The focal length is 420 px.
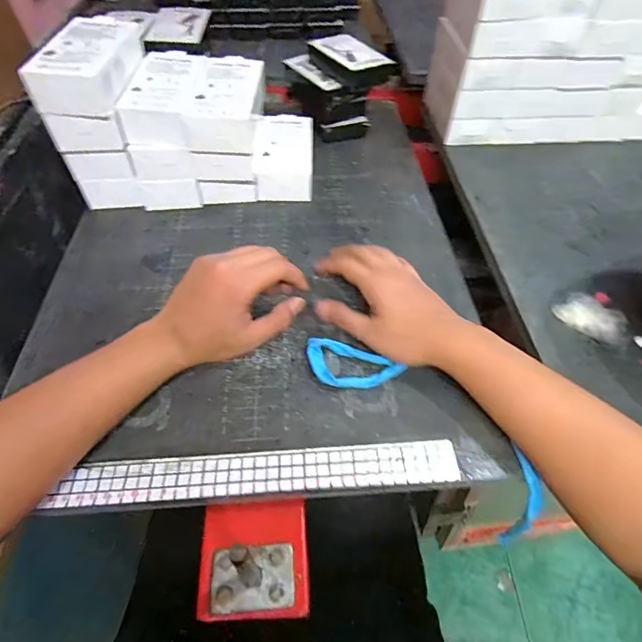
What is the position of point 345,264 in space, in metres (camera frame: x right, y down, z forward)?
(0.024, -0.055, 0.408)

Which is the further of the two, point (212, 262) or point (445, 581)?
point (445, 581)

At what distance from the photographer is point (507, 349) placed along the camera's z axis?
0.352 meters

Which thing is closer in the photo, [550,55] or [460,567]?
[550,55]

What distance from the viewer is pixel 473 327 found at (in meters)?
0.366

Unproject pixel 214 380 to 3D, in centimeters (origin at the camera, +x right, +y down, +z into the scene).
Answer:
(-9.6, 5.4, 38.1)

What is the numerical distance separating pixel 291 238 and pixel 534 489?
1.157 feet

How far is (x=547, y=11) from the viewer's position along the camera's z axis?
50.2 centimetres

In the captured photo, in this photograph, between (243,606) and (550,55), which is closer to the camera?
(243,606)

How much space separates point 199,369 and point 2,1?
1.072 meters

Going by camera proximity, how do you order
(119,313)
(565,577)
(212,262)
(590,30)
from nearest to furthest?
1. (212,262)
2. (119,313)
3. (590,30)
4. (565,577)

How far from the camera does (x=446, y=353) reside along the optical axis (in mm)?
369

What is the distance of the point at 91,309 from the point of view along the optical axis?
42.7cm

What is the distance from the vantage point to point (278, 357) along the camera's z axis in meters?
0.401

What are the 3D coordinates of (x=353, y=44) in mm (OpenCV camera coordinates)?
(46, -391, 595)

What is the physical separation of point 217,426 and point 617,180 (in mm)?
638

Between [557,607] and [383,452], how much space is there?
0.934 m

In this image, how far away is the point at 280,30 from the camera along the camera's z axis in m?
0.847

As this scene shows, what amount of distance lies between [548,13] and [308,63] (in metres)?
0.315

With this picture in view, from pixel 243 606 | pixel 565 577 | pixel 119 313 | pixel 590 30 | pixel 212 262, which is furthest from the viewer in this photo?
pixel 565 577

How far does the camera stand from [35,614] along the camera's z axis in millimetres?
605

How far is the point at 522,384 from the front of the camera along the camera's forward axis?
13.35 inches

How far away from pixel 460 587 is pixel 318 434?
898 mm
